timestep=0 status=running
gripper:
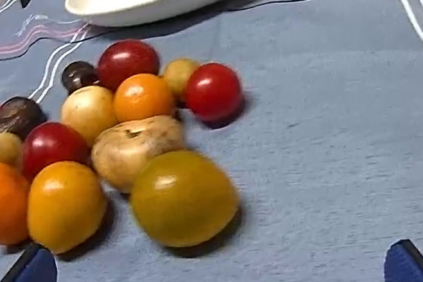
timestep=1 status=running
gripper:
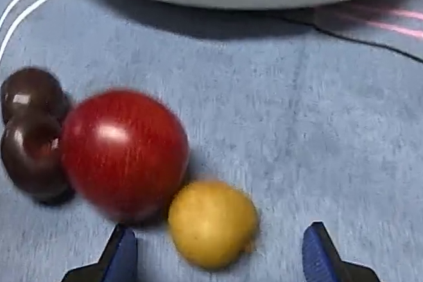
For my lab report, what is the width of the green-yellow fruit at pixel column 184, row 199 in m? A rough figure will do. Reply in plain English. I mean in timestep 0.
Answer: Just about 0.04 meters.
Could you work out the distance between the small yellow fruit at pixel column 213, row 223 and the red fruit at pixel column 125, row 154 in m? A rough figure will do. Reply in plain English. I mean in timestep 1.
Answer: Approximately 0.03 meters.
